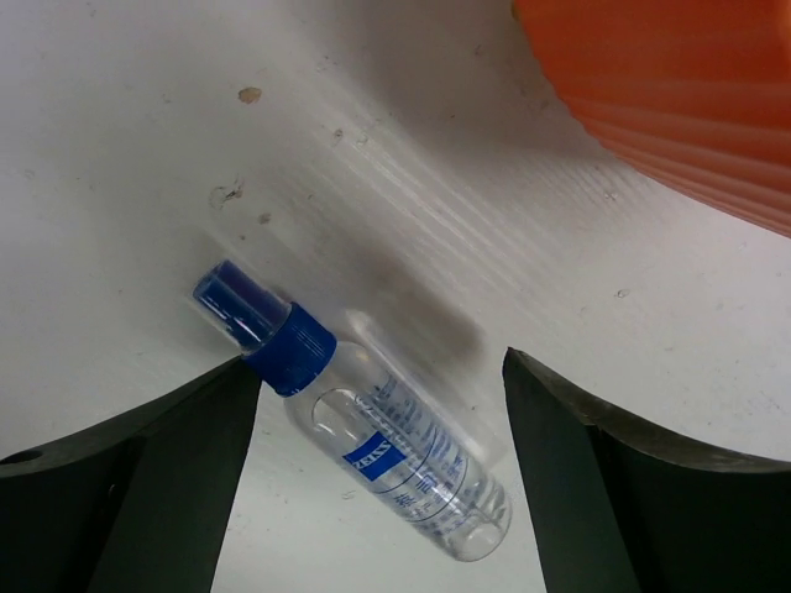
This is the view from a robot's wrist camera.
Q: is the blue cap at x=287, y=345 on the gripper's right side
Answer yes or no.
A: No
